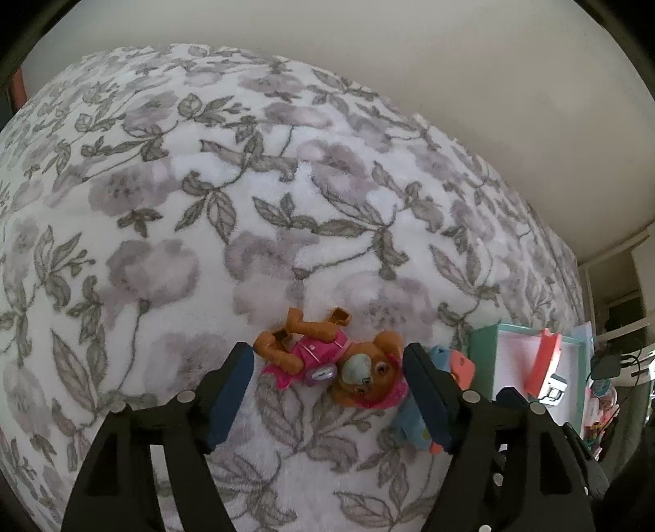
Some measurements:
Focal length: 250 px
pixel x=261, y=492 depth estimate (centimeters)	10.4
pixel x=206, y=90 depth estimate (centimeters)	18.7
pixel x=441, y=467 depth estimate (centimeters)	13.9
pixel x=500, y=387 depth estimate (centimeters)	17.4
pixel x=297, y=413 depth estimate (centimeters)	12.8
pixel x=245, y=200 depth estimate (centimeters)	15.9
measured distance pixel x=297, y=413 to pixel x=206, y=90 (centimeters)	30.5
